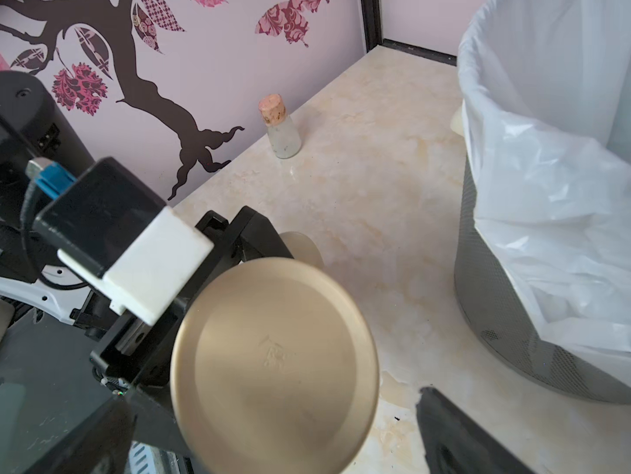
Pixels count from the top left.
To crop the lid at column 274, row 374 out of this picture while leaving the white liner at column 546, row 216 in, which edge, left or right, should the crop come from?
left
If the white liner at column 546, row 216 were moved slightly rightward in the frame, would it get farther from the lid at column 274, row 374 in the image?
yes
